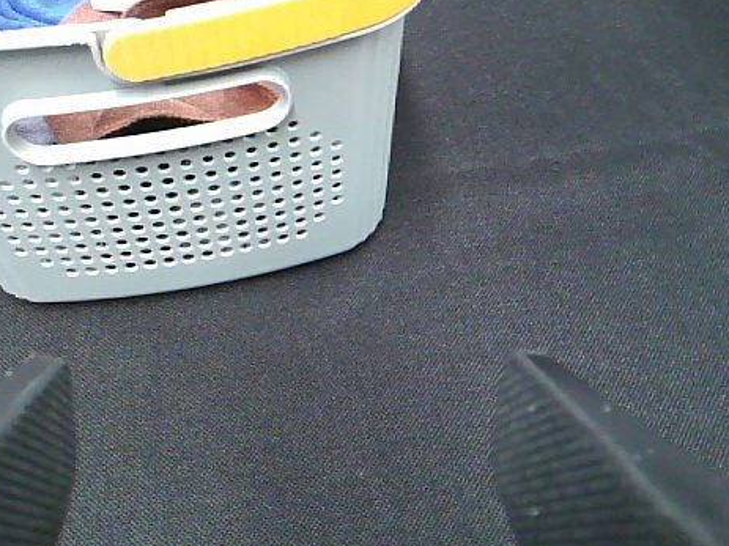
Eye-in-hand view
What left/right and up/down correction puts the blue cloth at (19, 0) dead ahead of the jaws?
Answer: left 16.1 centimeters and up 1.8 centimeters
What forward advance puts the fingertips level with the basket at (191, 210)?
Answer: 25.7 centimeters
Estimate how far the basket at (191, 210) sits to the left or right of the gripper tips.
Answer: left 4.1 centimeters
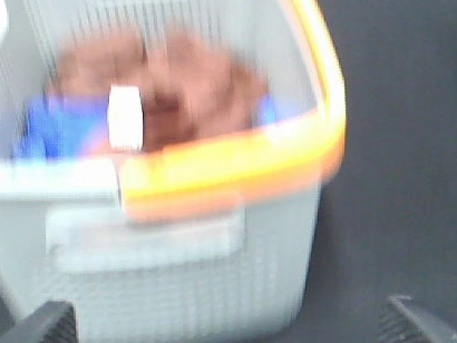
What forward advance puts the fingertips level with the small white tag?
Answer: 36.1 centimeters
Estimate how far the small white tag sits to the left or right of the gripper tips.
Answer: left 8.0 centimeters
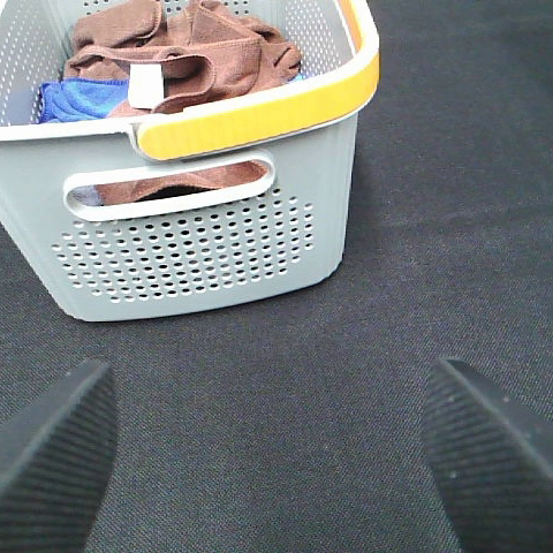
What forward advance puts the fingertips level with the grey basket at (204, 248)?
Answer: 25.3 centimeters
Estimate how far the blue cloth at (77, 99) sits to the left or right of the gripper tips.
Answer: left 16.0 centimeters
